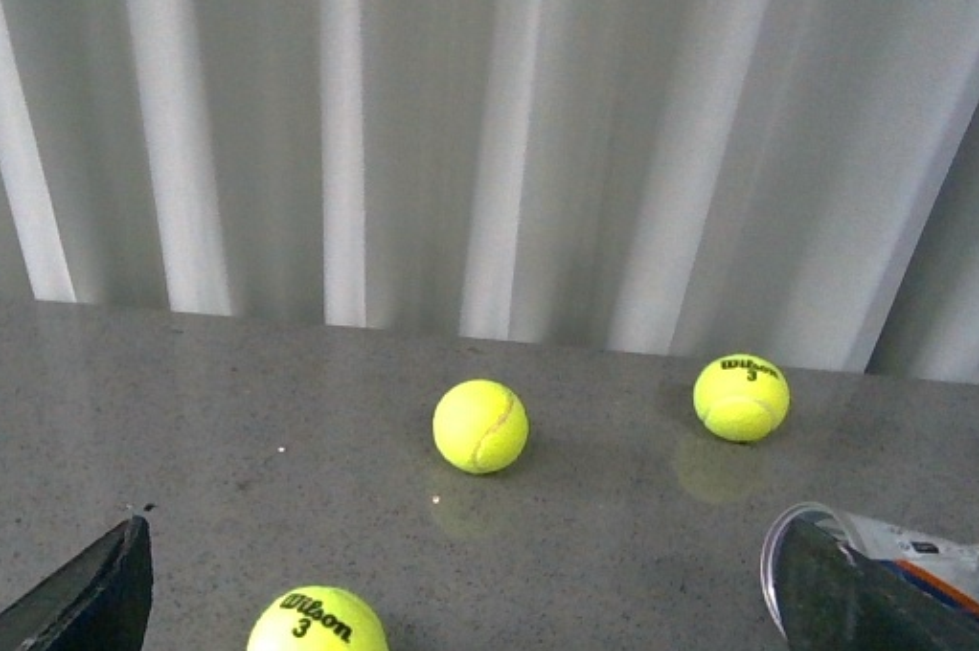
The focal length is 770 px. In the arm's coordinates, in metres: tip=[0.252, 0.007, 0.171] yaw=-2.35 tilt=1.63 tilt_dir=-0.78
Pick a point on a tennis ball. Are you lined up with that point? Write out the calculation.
Tennis ball: pixel (318, 648)
Where the gripper would land if lowered vertically: below the picture
Offset right in the picture ≈ -0.035 m
Offset up in the picture ≈ 0.179 m
Picture right, in the arm's axes = (cos(yaw), sin(yaw)) = (cos(-2.35), sin(-2.35)) = (-0.703, -0.711)
Picture up, in the arm's axes = (-sin(yaw), cos(yaw)) = (0.711, -0.703)
Move = offset right · picture right + offset up · picture up = -0.035 · (-0.703, -0.711) + 0.179 · (0.711, -0.703) = (0.152, -0.101) m
Goal = tip + move = (0.252, 0.007) + (0.152, -0.101) = (0.404, -0.094) m
Distance to move = √(0.152² + (-0.101)²) = 0.182 m
Lined up (within 0.02 m)? 0.182 ≥ 0.02, so no
